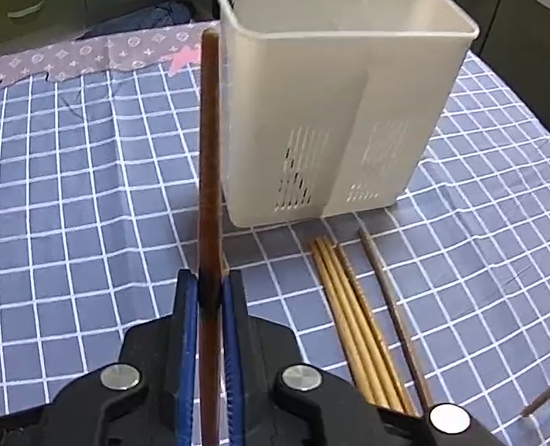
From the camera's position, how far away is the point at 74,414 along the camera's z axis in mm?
67

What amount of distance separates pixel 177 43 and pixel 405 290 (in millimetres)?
335

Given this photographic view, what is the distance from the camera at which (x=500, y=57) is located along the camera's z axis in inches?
33.47

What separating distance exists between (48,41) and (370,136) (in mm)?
1711

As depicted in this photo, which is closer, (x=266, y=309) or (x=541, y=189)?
(x=266, y=309)

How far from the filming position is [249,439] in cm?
7.2

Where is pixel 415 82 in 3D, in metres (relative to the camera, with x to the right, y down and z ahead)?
(0.082, -0.077, 0.254)

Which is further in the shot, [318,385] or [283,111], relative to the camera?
[283,111]

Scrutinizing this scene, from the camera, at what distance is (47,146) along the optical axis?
357 mm

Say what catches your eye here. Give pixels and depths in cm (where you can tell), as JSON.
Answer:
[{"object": "white plastic utensil holder", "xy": [334, 95], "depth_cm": 24.7}, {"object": "dark brown chopstick", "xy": [208, 143]}, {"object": "table", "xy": [56, 204], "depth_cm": 32.4}]

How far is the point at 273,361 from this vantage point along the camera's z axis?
0.091 metres

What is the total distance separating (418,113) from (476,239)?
0.423ft

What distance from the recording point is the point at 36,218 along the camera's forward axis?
31.4 centimetres

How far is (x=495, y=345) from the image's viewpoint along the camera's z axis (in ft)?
0.983

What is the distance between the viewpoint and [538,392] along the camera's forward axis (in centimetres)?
28.0

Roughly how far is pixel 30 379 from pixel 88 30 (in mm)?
1753

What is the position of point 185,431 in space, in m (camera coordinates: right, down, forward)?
(-0.014, 0.036, 0.075)

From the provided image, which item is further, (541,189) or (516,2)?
(516,2)
